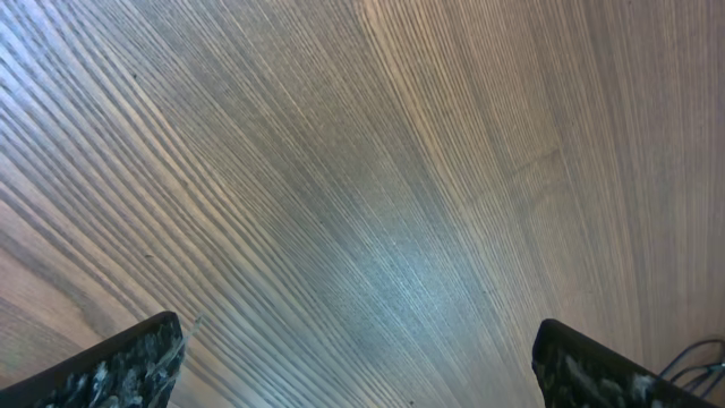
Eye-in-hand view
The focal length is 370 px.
(1) From this vantage point, how far off is the surface at 131,136? Use centimeters. Round it. Number only.
Solution: 20
(2) Is the surface at 201,333 more in the foreground than the surface at 160,125? Yes or no?
Solution: No
(3) The surface at 525,92 is how far from the camera? Use centimeters. Round it. Number only.
Solution: 26
